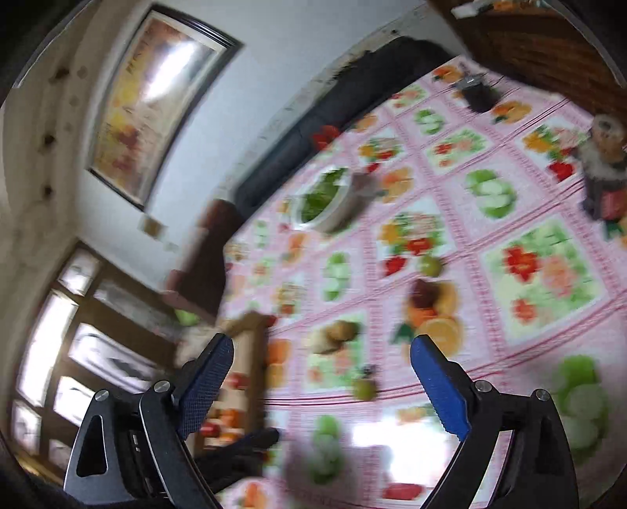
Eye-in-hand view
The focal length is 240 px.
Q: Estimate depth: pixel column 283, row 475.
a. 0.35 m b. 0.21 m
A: b
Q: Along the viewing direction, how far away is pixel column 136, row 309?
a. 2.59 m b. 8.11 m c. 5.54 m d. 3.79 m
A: a
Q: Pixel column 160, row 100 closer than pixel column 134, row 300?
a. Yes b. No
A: a
